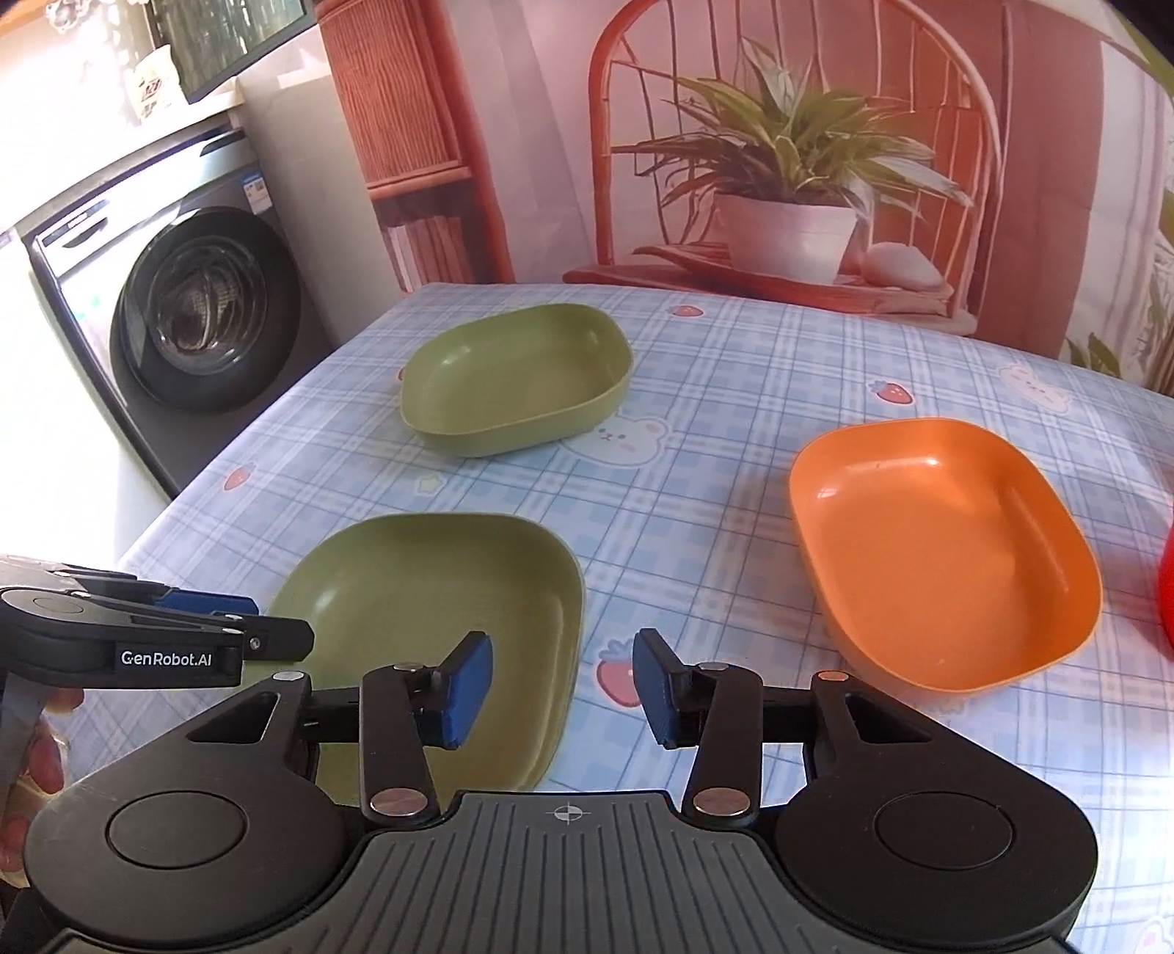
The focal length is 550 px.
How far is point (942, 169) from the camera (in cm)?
34.2
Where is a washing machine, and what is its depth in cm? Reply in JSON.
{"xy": [169, 279], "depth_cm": 92.0}
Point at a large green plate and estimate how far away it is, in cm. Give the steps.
Position in the image: (532, 376)
Endpoints: (402, 407), (631, 351)
Size in the image = √((631 - 402)² + (407 - 351)²) = 236 px
Real size ≈ 15.2 cm
Distance = focal length × real size / size in the image = 550 × 15.2 / 236 = 35.4 cm
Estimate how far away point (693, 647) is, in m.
0.22
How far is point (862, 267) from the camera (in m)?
0.46
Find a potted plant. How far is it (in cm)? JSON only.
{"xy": [792, 160], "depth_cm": 40.9}
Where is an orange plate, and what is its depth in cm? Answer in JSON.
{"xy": [952, 571], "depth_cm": 21.2}
